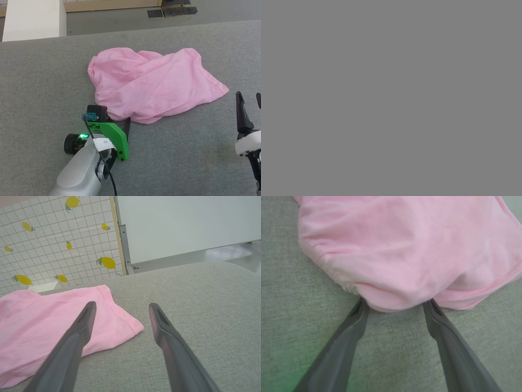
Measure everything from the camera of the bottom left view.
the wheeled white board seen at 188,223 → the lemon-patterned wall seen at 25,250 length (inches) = 41.5
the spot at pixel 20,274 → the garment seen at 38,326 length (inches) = 33.5
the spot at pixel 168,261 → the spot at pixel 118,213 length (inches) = 20.6
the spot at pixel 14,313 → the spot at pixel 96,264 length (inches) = 25.7
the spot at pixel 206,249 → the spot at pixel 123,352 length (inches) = 45.0
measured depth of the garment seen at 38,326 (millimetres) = 206
